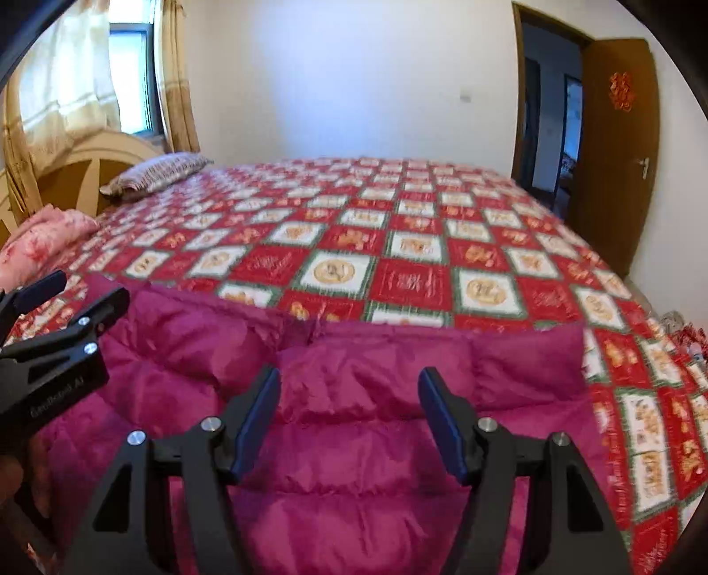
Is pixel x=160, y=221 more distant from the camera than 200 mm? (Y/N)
Y
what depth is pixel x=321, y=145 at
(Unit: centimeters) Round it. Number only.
186
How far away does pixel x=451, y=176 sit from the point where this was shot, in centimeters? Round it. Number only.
80
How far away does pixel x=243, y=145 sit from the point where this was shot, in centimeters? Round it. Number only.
190
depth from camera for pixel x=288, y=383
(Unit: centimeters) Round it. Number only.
15
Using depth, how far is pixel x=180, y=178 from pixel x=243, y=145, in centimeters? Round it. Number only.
99
